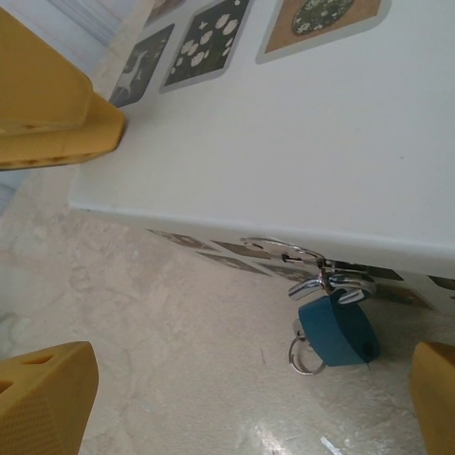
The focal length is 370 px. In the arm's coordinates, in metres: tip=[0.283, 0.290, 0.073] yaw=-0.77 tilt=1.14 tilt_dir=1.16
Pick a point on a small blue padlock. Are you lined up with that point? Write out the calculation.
Small blue padlock: at (337, 329)
Where the gripper would land, going straight down: (356, 389)
Offset right in the image ~ 0.010 m (measured parallel to the ground, though from here the point appears left of the landing spot)
Offset up in the image ~ 0.013 m
Image right, in the arm's axes = (cos(yaw), sin(yaw)) = (cos(-0.77), sin(-0.77)) = (0.718, -0.696)
Image up, in the arm's axes = (-sin(yaw), cos(yaw)) = (0.696, 0.718)
Move = offset right * image right + offset up * image up = 0.010 * (0.718, -0.696) + 0.013 * (0.696, 0.718) = (0.016, 0.002) m
Target = tip + move = (0.283, 0.290) + (0.016, 0.002) = (0.299, 0.292) m
Length of the move = sqrt(0.016**2 + 0.002**2) = 0.016 m
Lined up (within 0.02 m)? 0.016 < 0.02, so yes
